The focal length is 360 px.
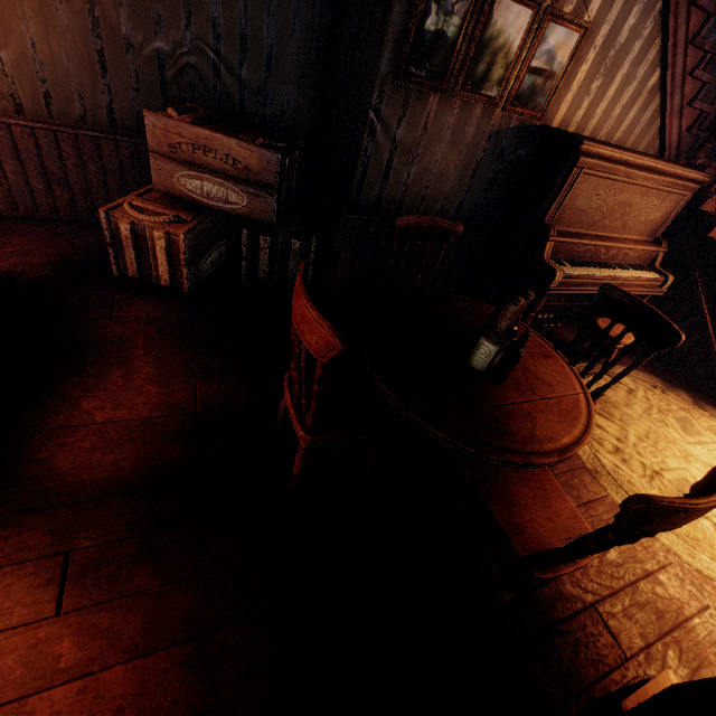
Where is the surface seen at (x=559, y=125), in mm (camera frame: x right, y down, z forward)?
(1897, -2181, 3363)

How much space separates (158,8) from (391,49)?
198 centimetres

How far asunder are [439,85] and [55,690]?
13.2ft

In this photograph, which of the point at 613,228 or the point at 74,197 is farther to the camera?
the point at 613,228

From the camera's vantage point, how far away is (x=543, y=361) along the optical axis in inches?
89.2

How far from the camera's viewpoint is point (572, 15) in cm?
270

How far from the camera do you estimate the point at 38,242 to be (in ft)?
10.7

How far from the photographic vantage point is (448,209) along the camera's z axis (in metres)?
3.59

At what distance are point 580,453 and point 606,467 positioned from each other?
0.22 m

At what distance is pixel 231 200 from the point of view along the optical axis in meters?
3.03

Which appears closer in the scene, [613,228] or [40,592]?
[40,592]

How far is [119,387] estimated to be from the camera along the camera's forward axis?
2.34 m

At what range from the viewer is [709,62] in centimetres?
338

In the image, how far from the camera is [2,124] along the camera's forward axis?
118 inches

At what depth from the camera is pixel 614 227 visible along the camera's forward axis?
12.3 feet

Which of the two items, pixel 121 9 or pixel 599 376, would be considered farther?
pixel 121 9

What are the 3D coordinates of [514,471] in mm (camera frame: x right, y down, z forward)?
(840, 611, 1928)

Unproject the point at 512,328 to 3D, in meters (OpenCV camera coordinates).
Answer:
(0.84, -0.16, 1.94)

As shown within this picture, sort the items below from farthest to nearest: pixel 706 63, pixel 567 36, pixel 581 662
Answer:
pixel 706 63
pixel 567 36
pixel 581 662

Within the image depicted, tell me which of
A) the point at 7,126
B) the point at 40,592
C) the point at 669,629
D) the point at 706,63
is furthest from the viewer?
the point at 706,63

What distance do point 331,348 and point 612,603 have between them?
7.40ft

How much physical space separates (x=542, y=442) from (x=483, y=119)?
2815 millimetres

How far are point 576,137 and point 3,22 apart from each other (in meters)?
4.51
